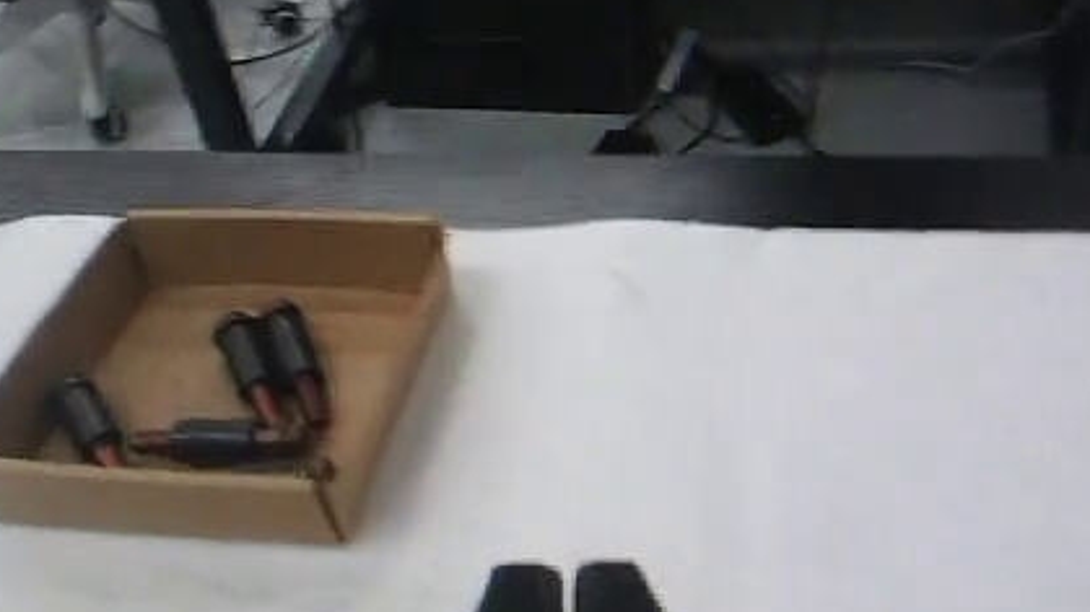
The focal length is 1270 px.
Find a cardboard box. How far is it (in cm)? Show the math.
Pixel: (133, 320)
Opposite edges: (11, 363), (410, 382)
Span in the image = √((410 − 11)² + (382 − 363)²) = 399 px
Actual span ≈ 16.4 cm
Distance = focal length × actual span ÷ span in the image = 1270 × 16.4 ÷ 399 = 52.2 cm
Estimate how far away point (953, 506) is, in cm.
45.0
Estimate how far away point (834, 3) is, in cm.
202.7
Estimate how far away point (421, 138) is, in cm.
193.2
